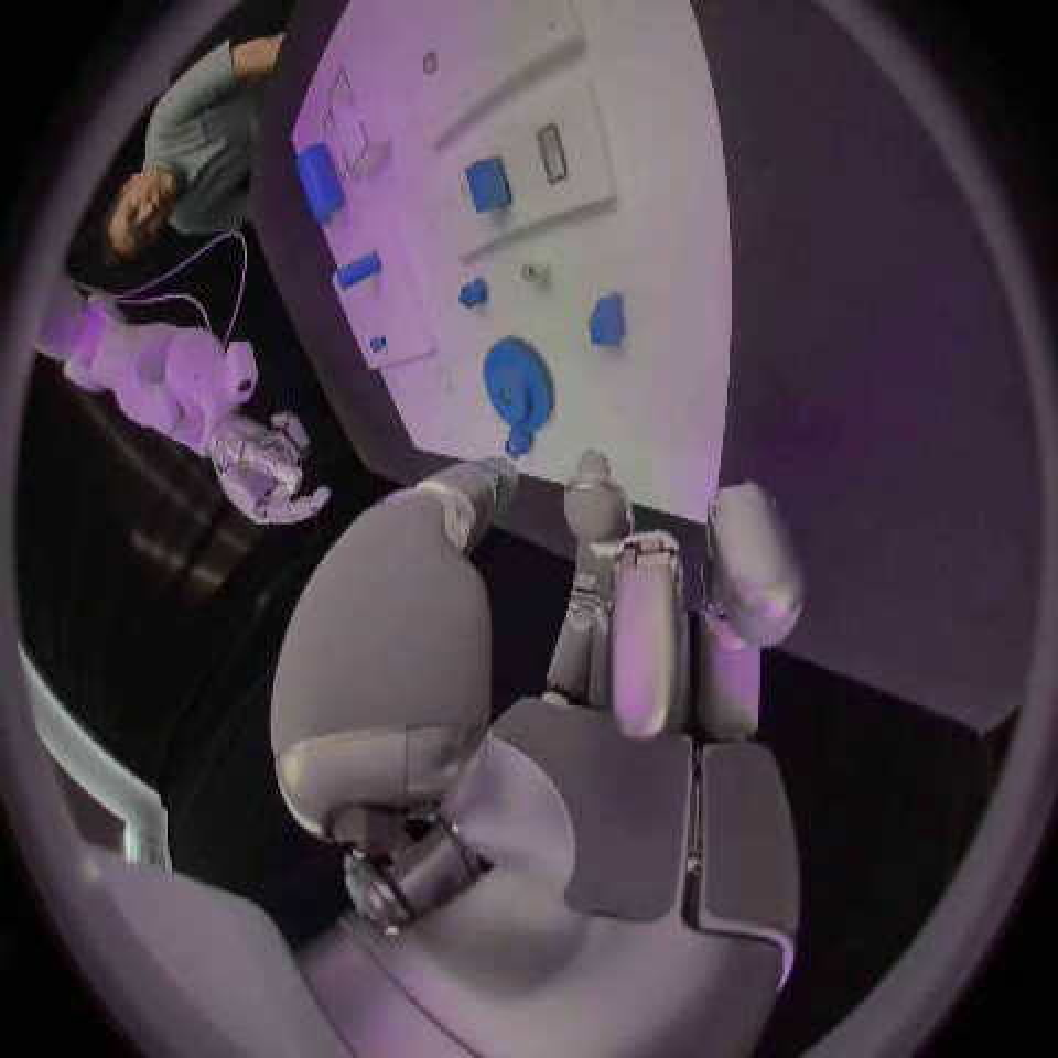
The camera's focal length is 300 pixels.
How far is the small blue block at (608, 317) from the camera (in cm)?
13.1
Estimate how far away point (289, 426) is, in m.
0.276
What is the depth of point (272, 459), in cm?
22.4
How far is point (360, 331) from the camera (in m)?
0.292
